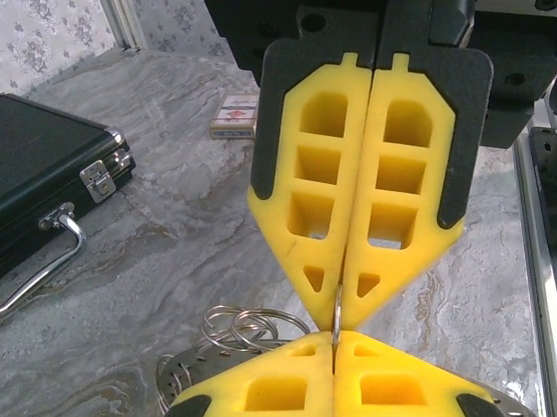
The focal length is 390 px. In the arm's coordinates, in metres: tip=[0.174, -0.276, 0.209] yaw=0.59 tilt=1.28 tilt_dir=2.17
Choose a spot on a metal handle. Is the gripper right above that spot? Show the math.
Metal handle: at (58, 219)
Spot straight below the gripper: (331, 355)
Offset right in the image ≈ -0.260 m
Offset up in the image ≈ 0.216 m
Image right, in the arm's axes = (cos(yaw), sin(yaw)) = (cos(0.59), sin(0.59)) = (0.831, 0.556)
Image up, in the arm's axes = (-sin(yaw), cos(yaw)) = (-0.556, 0.831)
Move = offset right × image right + offset up × image up = -0.260 × (0.831, 0.556) + 0.216 × (-0.556, 0.831) = (-0.336, 0.035) m
Goal = tip + move = (0.174, -0.276) + (-0.336, 0.035) = (-0.162, -0.241) m
Length of the move = √((-0.336)² + 0.035²) = 0.338 m
Lined up (within 0.02 m)? 0.338 ≥ 0.02, so no
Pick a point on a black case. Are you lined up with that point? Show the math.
Black case: at (61, 157)
Spot straight below the gripper: (331, 355)
Offset right in the image ≈ -0.262 m
Offset up in the image ≈ 0.263 m
Image right, in the arm's axes = (cos(yaw), sin(yaw)) = (cos(0.59), sin(0.59)) = (0.831, 0.556)
Image up, in the arm's axes = (-sin(yaw), cos(yaw)) = (-0.556, 0.831)
Move = offset right × image right + offset up × image up = -0.262 × (0.831, 0.556) + 0.263 × (-0.556, 0.831) = (-0.364, 0.073) m
Goal = tip + move = (0.174, -0.276) + (-0.364, 0.073) = (-0.190, -0.203) m
Length of the move = √((-0.364)² + 0.073²) = 0.371 m
Lined up (within 0.02 m)? 0.371 ≥ 0.02, so no
